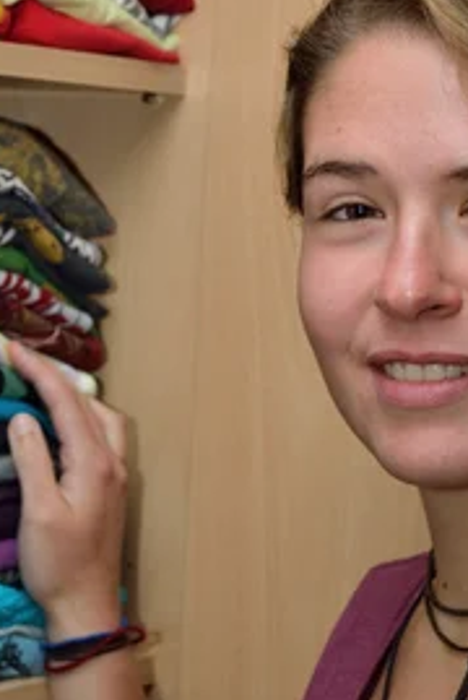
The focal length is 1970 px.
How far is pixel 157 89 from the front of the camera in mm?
1595

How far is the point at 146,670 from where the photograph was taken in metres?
1.64

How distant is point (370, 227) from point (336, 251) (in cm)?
3

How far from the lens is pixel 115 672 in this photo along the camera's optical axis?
5.09ft

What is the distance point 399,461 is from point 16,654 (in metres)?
0.44

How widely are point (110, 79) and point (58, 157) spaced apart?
0.11m

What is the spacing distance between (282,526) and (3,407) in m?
0.25

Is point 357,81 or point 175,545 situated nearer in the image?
point 357,81

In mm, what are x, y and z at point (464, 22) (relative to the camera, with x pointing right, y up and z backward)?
(135, 192, -1163)

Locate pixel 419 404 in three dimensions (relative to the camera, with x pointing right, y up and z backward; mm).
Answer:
(111, -33, -1187)

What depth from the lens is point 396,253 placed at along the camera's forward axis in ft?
3.85

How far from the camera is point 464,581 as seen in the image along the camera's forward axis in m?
1.28

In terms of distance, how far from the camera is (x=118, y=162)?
1677 millimetres

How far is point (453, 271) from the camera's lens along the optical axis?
1163 millimetres

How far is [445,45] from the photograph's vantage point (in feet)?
3.88

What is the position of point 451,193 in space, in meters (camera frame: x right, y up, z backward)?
(0.13, 0.09, -1.17)

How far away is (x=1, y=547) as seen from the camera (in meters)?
1.52

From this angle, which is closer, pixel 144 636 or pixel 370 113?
pixel 370 113

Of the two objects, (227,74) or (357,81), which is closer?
(357,81)

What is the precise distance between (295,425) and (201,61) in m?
0.31

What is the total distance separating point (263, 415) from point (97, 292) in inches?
7.5
